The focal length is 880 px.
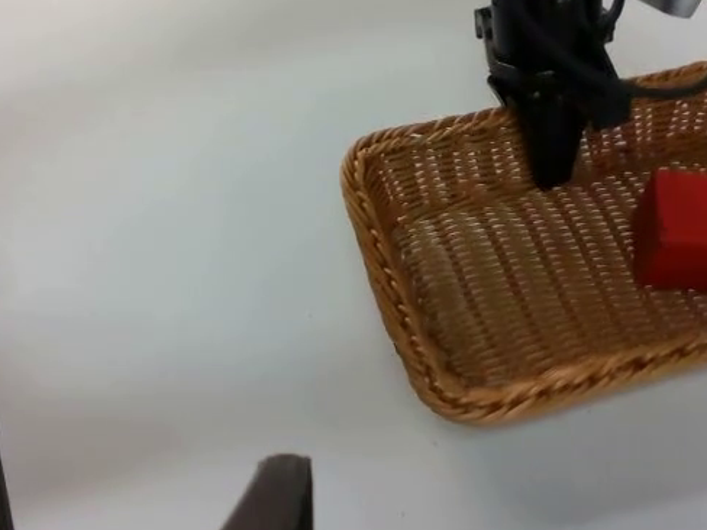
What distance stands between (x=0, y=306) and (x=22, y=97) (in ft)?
0.547

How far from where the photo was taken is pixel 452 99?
26.15 inches

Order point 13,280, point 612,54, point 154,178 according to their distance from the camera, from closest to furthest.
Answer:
point 13,280
point 154,178
point 612,54

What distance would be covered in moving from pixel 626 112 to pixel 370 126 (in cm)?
20.2

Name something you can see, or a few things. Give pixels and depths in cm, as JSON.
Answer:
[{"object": "table", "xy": [165, 164], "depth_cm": 60.1}]

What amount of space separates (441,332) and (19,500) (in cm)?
25.8

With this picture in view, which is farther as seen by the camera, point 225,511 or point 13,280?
point 13,280

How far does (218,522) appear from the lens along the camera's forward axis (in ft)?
1.565

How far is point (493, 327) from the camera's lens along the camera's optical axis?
55.1cm

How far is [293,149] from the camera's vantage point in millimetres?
621

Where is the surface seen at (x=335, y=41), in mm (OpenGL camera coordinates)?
(-14, 172, -682)

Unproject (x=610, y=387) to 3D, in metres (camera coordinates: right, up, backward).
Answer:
(0.141, -0.068, -0.490)

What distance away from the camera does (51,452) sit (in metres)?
0.486

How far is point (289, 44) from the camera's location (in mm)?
675

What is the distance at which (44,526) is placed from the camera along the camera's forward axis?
46.5cm

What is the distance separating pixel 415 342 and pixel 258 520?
1.297 ft

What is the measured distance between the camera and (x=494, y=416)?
47.2cm

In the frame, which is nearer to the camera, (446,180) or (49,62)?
(446,180)
